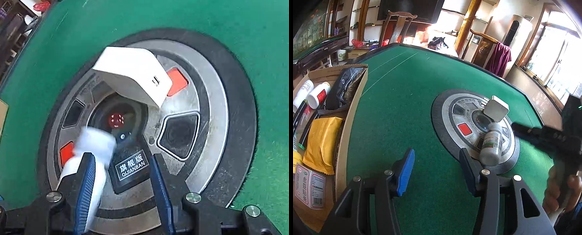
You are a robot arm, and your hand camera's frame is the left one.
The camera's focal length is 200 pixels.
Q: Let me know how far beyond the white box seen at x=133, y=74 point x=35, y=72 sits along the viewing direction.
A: 8.1 inches
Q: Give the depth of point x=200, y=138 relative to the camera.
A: 5.4 inches
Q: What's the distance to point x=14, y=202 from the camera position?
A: 8.1 inches
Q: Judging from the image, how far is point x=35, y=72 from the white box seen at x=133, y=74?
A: 11.4 inches
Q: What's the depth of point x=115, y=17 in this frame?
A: 10.9 inches
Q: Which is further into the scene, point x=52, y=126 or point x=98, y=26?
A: point x=98, y=26
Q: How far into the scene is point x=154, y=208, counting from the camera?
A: 5.1 inches
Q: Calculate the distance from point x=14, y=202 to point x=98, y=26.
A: 11.3 inches
